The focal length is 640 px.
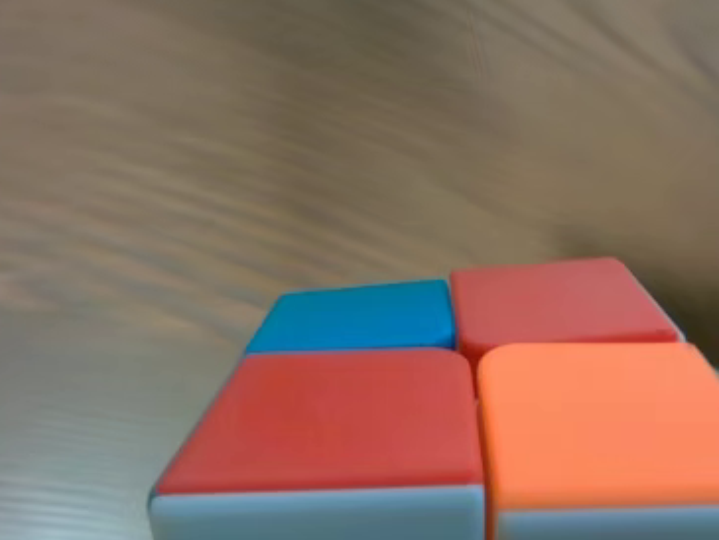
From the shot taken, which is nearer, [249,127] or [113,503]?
[113,503]

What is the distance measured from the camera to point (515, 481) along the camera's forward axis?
0.050 metres

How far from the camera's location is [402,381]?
0.066 metres

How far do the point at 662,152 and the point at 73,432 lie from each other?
0.349 metres

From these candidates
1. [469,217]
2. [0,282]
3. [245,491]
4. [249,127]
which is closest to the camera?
[245,491]

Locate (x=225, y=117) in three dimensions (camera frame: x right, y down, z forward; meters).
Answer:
(-0.061, -0.072, 0.321)

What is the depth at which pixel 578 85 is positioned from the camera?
1.196 ft

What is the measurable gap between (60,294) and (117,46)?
0.373 feet

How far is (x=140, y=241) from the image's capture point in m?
0.309

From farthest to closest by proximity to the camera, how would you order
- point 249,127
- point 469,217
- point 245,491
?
point 469,217 → point 249,127 → point 245,491

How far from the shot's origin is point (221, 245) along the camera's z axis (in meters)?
0.316

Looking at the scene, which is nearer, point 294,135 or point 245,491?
point 245,491

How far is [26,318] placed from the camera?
29.7 cm

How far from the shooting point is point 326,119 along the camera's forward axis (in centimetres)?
33.2

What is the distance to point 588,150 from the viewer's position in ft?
1.192

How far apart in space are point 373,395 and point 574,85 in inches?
13.63

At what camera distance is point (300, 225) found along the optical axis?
1.065 feet

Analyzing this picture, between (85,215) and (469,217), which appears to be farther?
(469,217)

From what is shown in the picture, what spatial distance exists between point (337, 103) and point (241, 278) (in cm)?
10.0

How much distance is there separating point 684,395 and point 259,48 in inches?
11.96

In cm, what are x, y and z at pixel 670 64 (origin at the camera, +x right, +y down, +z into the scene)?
(19.4, -13.0, 38.0)

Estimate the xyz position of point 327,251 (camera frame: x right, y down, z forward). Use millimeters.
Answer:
(-14, -9, 327)

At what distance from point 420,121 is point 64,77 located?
16.3cm
